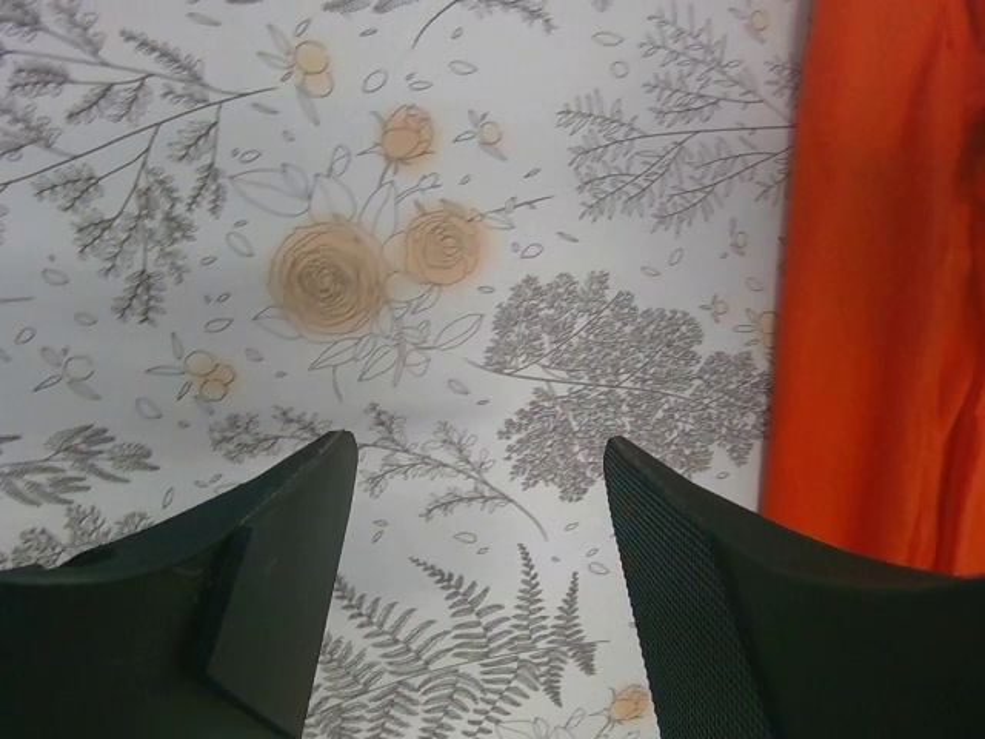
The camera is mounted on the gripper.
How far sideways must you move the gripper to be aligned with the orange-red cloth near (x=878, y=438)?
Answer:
right 0.174 m
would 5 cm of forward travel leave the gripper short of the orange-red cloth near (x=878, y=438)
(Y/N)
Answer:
Y
